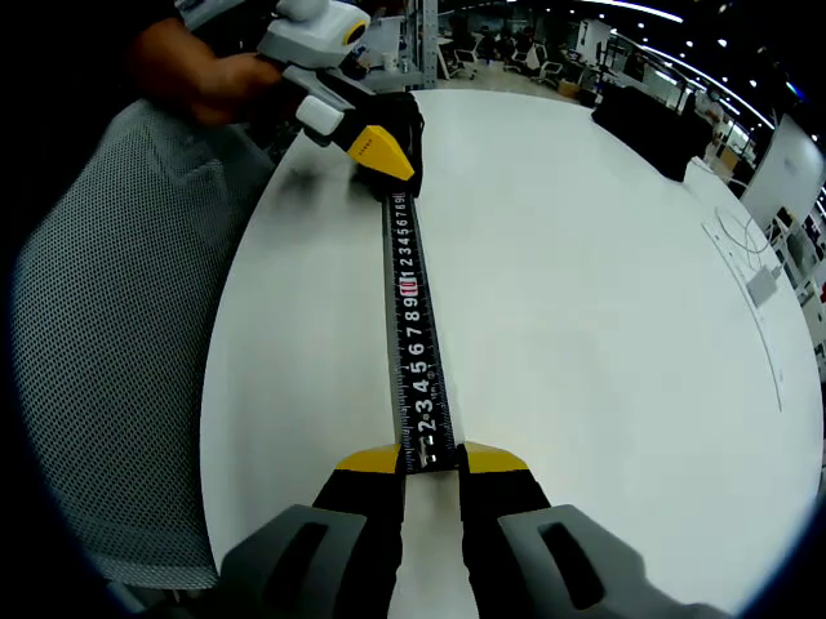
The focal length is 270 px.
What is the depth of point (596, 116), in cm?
36.8
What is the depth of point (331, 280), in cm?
17.9
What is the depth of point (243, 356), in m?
0.152
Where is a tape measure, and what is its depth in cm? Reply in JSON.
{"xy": [420, 396], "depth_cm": 12.5}
